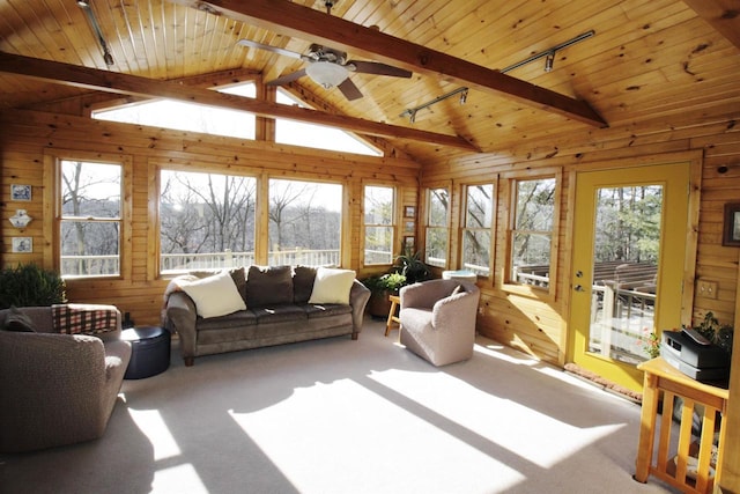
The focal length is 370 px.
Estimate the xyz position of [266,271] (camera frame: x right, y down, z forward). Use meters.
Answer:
(-1.31, 0.31, 4.67)

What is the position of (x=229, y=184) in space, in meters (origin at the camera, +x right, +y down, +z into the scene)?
(-2.34, -1.04, 6.16)

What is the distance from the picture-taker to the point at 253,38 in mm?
3949

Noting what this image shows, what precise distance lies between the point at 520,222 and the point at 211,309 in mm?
3839

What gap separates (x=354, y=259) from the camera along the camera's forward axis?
5.96m

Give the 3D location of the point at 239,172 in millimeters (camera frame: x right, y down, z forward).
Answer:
(-1784, -1015, 5066)

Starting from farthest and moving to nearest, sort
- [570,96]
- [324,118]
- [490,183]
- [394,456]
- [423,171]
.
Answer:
[423,171]
[490,183]
[324,118]
[570,96]
[394,456]

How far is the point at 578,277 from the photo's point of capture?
154 inches

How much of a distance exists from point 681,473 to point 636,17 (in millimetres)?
2847

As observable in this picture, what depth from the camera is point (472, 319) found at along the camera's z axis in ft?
13.4

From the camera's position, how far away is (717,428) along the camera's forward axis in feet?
8.30

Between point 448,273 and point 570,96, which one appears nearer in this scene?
point 570,96

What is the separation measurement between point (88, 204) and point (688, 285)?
616cm

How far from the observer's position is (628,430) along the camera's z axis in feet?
9.19

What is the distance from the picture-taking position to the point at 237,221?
6301mm

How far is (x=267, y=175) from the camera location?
17.1 feet

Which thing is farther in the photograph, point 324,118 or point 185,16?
point 324,118

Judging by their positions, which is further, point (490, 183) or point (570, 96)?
point (490, 183)

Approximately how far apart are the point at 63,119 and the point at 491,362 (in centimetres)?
548

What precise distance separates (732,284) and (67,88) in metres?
6.37

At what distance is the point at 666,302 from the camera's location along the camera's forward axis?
3211mm

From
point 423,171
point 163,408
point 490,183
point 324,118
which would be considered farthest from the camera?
point 423,171

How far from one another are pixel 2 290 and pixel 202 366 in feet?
6.33
